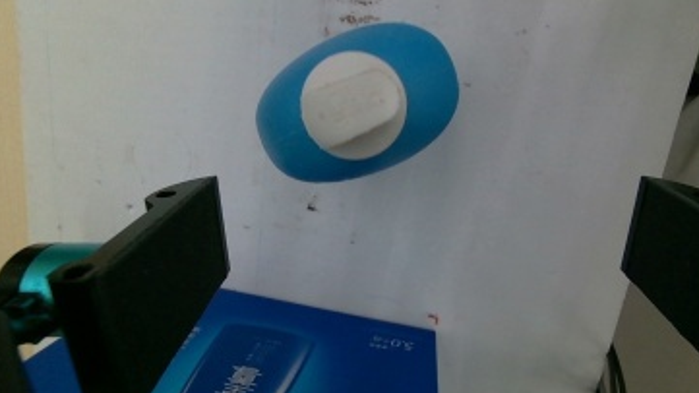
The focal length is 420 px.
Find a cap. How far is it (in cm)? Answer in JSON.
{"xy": [353, 107], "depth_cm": 11.9}
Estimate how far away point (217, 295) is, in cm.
34.5
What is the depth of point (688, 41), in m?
0.289
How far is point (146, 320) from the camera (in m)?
0.070
